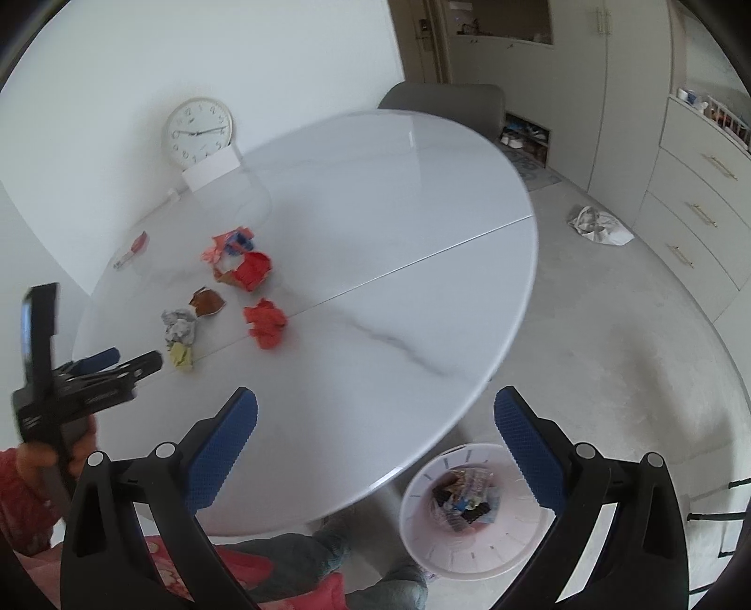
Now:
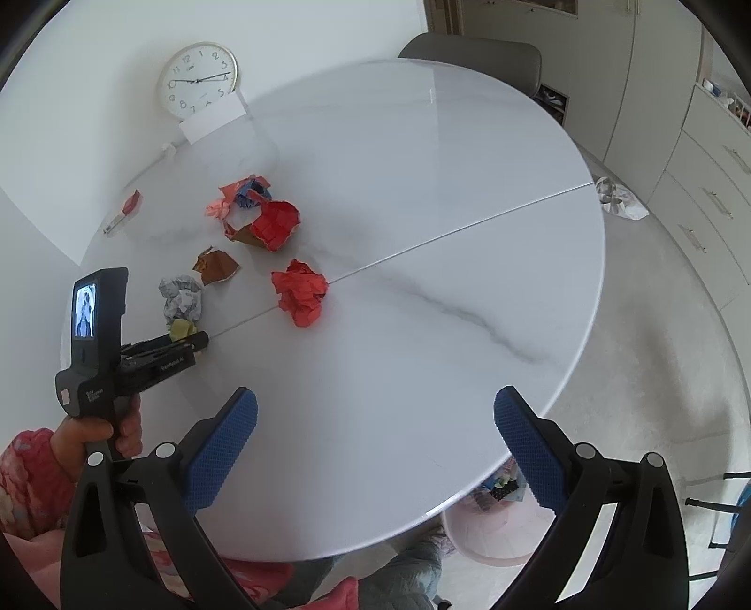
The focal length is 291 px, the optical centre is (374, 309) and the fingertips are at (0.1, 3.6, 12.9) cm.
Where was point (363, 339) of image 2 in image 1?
[309, 360]
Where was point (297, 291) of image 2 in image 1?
[261, 322]
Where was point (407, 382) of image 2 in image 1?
[339, 393]
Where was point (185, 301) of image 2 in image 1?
[181, 328]
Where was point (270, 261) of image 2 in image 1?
[248, 299]
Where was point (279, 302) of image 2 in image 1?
[249, 331]
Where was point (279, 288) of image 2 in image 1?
[249, 320]
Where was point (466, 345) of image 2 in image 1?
[387, 363]
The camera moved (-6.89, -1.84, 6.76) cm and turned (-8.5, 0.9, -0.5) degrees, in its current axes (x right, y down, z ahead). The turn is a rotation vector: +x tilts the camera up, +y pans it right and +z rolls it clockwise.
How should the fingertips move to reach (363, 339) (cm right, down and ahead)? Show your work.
Same point in image 1: (309, 360)
Lens distortion: small
Without the rotation = (309, 360) rotated by (8.5, -0.9, 0.5) degrees = (305, 316)
Shift in x = 305 − 363 = -58 px
Pixels from centre = 305 − 374 = -69 px
Depth = (focal length × move right − pixels from centre × move ahead) ÷ shift = (291 × (-6.89) − (-69) × 6.76) ÷ (-58) = (-2004.99 − (-466.44)) ÷ (-58) = -1538.55 ÷ (-58) = 26.5 cm
Right of the camera = (x − centre x) × depth ÷ focal length = (363 − 374) × 26.5 ÷ 291 = -1.0 cm
Down from the camera = (y − centre y) × depth ÷ focal length = (339 − 309) × 26.5 ÷ 291 = 2.7 cm
Offset = (right, down, depth) − fingertips = (-1.0, 2.7, 26.5) − (0.1, 3.6, 12.9) = (-1.1, -0.9, 13.6) cm
Between the fingers? no
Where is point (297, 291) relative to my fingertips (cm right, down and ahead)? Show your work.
Same point in image 1: (261, 322)
Lens distortion: too large to triangulate
Depth ≈ 25.4 cm
Right of the camera ≈ -6.9 cm
Down from the camera ≈ -1.5 cm
Offset = (right, down, depth) − fingertips = (-6.9, -1.5, 25.4) − (0.1, 3.6, 12.9) = (-7.0, -5.1, 12.5) cm
Between the fingers? no
